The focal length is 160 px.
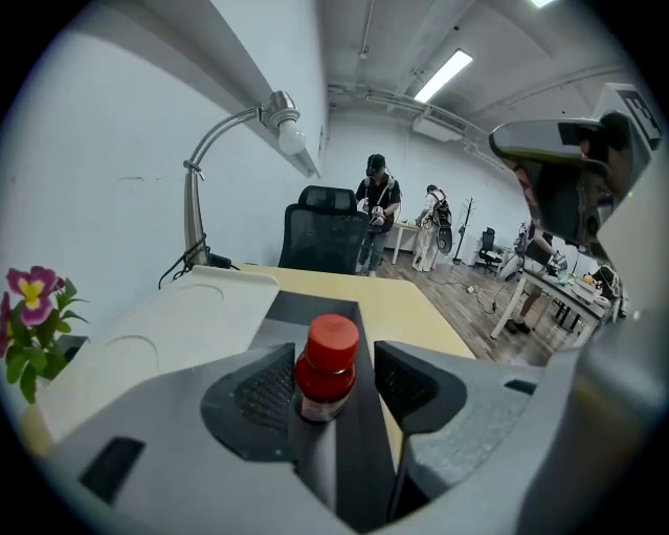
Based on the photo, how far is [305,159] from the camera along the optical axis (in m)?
1.85

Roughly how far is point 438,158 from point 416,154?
615 millimetres

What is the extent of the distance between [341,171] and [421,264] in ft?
8.47

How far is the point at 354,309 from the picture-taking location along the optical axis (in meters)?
0.22

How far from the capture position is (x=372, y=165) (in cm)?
148.3

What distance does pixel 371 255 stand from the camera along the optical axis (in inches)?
85.92

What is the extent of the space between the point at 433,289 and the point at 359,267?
1.19 metres

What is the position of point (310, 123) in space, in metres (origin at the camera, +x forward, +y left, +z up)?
(1.393, 0.271, 1.616)

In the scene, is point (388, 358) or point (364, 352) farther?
point (364, 352)

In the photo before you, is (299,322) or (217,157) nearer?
(299,322)

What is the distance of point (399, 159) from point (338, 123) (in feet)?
5.22

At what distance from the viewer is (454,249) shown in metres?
3.72

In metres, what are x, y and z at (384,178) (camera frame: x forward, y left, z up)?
(1.641, -0.579, 1.030)

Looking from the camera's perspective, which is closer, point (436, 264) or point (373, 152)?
point (373, 152)

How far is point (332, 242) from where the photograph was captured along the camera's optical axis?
93.6 centimetres

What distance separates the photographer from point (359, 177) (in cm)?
324.8

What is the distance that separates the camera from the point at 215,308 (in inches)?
5.62
